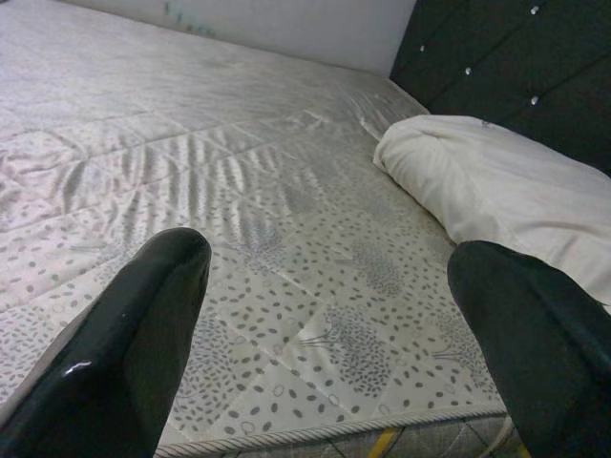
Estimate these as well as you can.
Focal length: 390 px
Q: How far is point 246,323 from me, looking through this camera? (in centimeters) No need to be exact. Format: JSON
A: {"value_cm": 40}
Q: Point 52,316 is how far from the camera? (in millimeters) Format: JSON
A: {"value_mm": 349}
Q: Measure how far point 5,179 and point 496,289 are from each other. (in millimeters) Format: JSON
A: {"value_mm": 584}
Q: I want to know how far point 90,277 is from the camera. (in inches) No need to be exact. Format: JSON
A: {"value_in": 16}
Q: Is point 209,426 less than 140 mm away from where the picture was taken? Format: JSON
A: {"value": false}
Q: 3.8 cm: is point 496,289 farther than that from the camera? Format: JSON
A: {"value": true}
